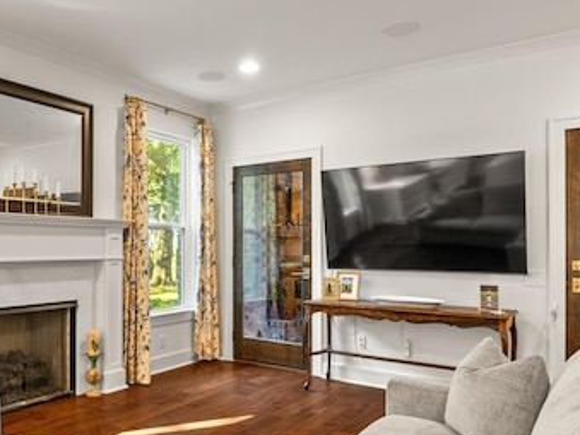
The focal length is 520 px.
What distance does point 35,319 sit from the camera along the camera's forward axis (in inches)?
151

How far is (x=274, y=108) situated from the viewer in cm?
538

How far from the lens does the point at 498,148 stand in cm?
443

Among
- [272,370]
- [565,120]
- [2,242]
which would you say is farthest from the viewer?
[272,370]

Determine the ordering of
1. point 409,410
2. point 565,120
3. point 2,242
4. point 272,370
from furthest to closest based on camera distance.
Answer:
1. point 272,370
2. point 565,120
3. point 2,242
4. point 409,410

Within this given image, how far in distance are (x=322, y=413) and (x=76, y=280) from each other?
2227 mm

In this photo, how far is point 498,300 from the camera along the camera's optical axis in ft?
14.2

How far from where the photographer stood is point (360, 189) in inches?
189

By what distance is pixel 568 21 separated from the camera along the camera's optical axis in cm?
398

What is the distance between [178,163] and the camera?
216 inches

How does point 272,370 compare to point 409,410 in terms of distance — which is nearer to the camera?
point 409,410

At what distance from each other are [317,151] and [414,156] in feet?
2.98

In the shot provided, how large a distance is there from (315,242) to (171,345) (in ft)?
5.84

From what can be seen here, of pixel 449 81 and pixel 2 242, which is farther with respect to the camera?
pixel 449 81

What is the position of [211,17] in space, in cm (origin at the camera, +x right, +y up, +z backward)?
(-55, 134, -352)

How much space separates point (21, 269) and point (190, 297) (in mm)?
2100

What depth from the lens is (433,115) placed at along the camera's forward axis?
15.3 feet

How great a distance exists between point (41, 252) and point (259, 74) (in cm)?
244

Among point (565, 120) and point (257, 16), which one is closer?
point (257, 16)

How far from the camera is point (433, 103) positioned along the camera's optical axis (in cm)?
467

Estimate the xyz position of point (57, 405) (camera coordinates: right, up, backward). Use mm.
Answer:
(-1803, -1456, -3683)

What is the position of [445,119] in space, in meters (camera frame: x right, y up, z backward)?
(1.25, 0.80, -4.62)

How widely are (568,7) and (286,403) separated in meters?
3.33
